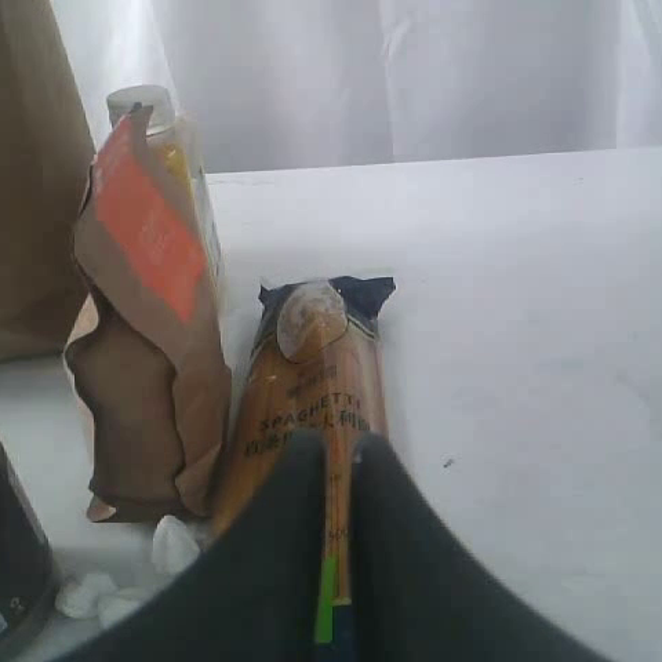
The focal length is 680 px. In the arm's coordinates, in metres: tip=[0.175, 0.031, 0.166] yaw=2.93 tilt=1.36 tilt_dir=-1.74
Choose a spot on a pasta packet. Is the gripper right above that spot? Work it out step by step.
Pasta packet: at (312, 366)
Spot straight below the gripper: below the picture
Offset right in the picture ≈ -0.037 m
Offset up in the picture ≈ 0.213 m
Picture right, in the arm's axes = (cos(yaw), sin(yaw)) = (cos(2.93), sin(2.93)) = (-0.978, 0.210)
Picture up, in the arm's axes = (-sin(yaw), cos(yaw)) = (-0.210, -0.978)
Move = offset right × picture right + offset up × picture up = -0.037 × (-0.978, 0.210) + 0.213 × (-0.210, -0.978) = (-0.009, -0.216) m
Target = tip + move = (0.175, 0.031) + (-0.009, -0.216) = (0.166, -0.185) m
Distance to move = √((-0.009)² + (-0.216)²) = 0.216 m
Lined up (within 0.02 m)? 0.216 ≥ 0.02, so no
